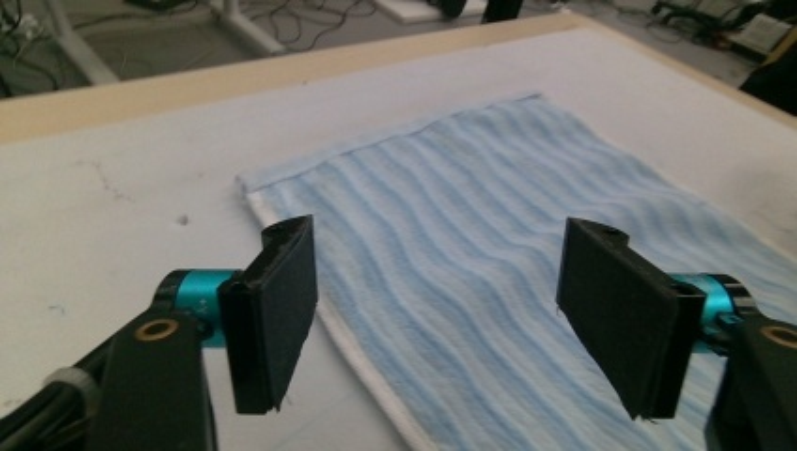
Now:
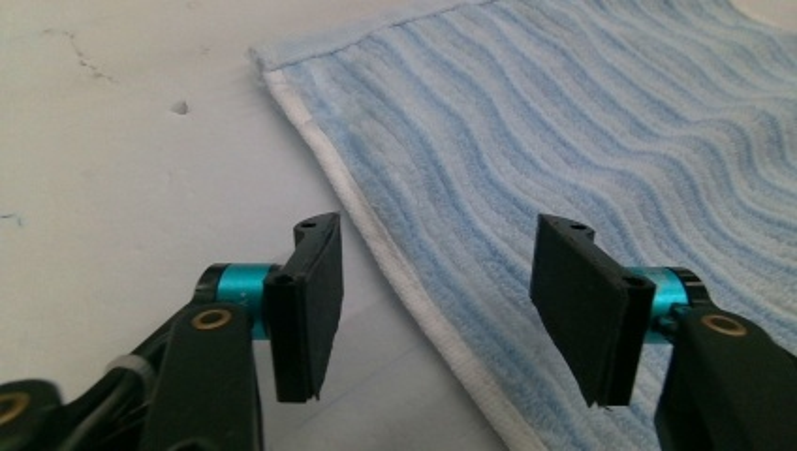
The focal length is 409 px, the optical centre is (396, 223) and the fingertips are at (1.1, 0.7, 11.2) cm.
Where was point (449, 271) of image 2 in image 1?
[379, 336]
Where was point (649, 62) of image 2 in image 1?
[530, 178]
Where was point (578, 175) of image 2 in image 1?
[473, 264]
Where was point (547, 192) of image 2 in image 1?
[451, 277]
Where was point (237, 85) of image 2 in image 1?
[226, 202]
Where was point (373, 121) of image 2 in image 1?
[326, 229]
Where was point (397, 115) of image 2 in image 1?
[344, 225]
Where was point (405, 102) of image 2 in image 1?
[349, 214]
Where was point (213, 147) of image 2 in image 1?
[208, 251]
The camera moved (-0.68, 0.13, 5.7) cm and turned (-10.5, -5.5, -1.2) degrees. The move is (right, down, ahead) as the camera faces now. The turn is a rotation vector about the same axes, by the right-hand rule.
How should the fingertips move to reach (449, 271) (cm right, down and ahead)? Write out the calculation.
Match in image 1: (379, 336)
Lens distortion: small
Without the rotation = (379, 336) rotated by (10.5, 5.5, 1.2) degrees = (417, 258)
Disparity in x = 417 - 449 = -32 px
Pixels from centre = 417 - 396 = 21 px
Depth = (focal length * move right - pixels from centre * move ahead) / disparity = (409 * (-0.68) - 21 * 5.7) / (-32) = (-278.12 - 119.7) / (-32) = -397.82 / (-32) = 12.4 cm
Right of the camera = (x - centre x) * depth / focal length = (449 - 396) * 12.4 / 409 = 1.6 cm
Down from the camera = (y - centre y) * depth / focal length = (271 - 223) * 12.4 / 409 = 1.5 cm
Offset = (right, down, depth) - fingertips = (1.6, 1.5, 12.4) - (1.1, 0.7, 11.2) = (0.5, 0.8, 1.2) cm
If I closed now, would that point be between the fingertips? maybe
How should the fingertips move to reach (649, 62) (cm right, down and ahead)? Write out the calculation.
Match in image 1: (530, 178)
Lens distortion: small
Without the rotation = (530, 178) rotated by (10.5, 5.5, 1.2) degrees = (583, 100)
Disparity in x = 583 - 649 = -66 px
Pixels from centre = 583 - 396 = 187 px
Depth = (focal length * move right - pixels from centre * move ahead) / disparity = (409 * (-0.68) - 187 * 5.7) / (-66) = (-278.12 - 1065.9) / (-66) = -1344.02 / (-66) = 20.4 cm
Right of the camera: about 12.7 cm
Down from the camera: about -8.2 cm
Offset = (right, down, depth) - fingertips = (12.7, -8.2, 20.4) - (1.1, 0.7, 11.2) = (11.6, -8.9, 9.2) cm
If I closed now, would that point be between the fingertips? no
